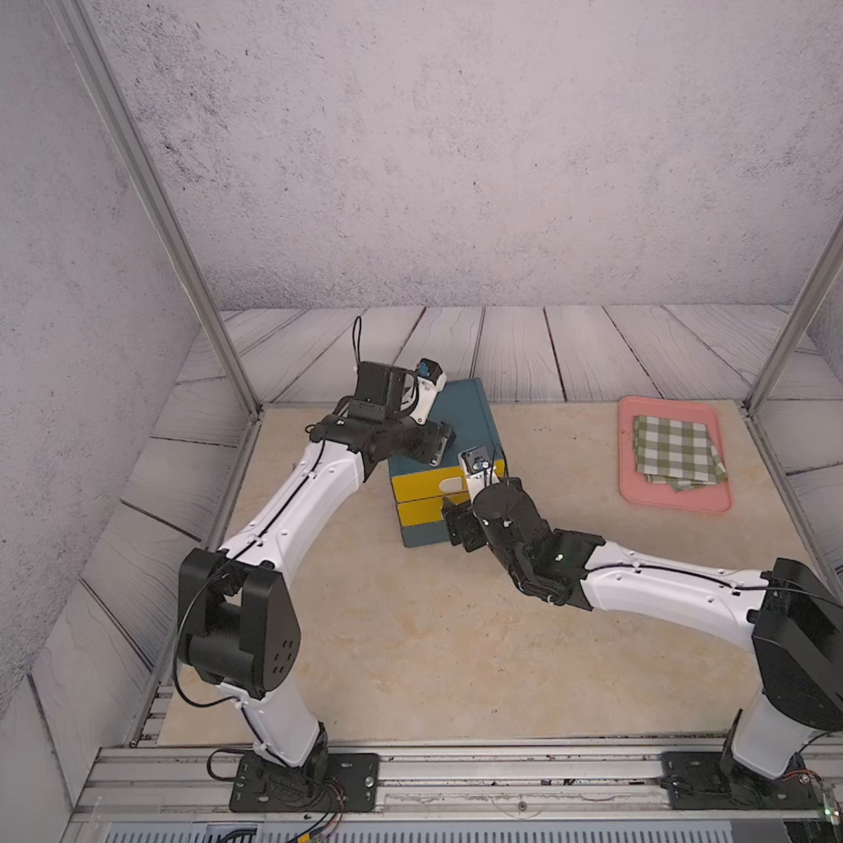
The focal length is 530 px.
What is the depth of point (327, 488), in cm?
55.9
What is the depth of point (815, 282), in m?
1.01
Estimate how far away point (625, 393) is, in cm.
125.6
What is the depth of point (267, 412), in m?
1.25
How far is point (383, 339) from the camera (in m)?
1.14
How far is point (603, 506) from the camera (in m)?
1.06
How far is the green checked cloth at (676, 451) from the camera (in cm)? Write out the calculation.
Edges: (634, 451), (717, 451)
Actual size ≈ 17.7 cm
Apparent size = 717 - 634 = 83 px
Distance = focal length * actual size / apparent size = 530 * 17.7 / 83 = 113.0 cm
